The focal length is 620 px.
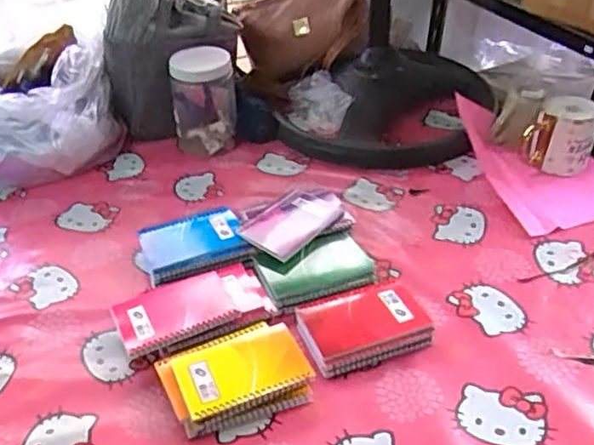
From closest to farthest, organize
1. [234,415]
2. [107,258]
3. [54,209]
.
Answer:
[234,415] → [107,258] → [54,209]

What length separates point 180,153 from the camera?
1017mm

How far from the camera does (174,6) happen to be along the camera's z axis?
0.96 m

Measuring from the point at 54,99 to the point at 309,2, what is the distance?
46.7 centimetres

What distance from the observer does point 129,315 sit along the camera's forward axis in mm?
696

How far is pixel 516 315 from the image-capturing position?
726 millimetres

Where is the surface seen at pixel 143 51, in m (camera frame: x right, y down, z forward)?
(-0.240, -0.267, 0.948)

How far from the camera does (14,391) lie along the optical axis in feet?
2.11

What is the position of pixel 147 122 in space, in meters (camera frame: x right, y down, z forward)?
(-0.252, -0.168, 1.023)

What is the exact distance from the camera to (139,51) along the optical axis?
948mm

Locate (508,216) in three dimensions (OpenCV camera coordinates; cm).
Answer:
(28.8, -0.8, 86.9)

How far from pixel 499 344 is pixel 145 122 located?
65.2 centimetres

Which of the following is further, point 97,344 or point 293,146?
point 293,146

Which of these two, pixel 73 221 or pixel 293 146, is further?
pixel 293 146

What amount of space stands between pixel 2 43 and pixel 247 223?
0.53 meters

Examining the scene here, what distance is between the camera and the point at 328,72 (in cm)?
105.8

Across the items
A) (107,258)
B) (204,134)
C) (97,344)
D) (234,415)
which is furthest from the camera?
(204,134)

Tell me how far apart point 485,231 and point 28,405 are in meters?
0.60

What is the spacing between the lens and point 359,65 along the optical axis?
3.513ft

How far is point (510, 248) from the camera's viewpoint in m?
0.82

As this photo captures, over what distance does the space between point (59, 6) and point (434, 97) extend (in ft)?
2.15

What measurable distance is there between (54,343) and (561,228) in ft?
2.15

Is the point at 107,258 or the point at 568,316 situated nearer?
the point at 568,316
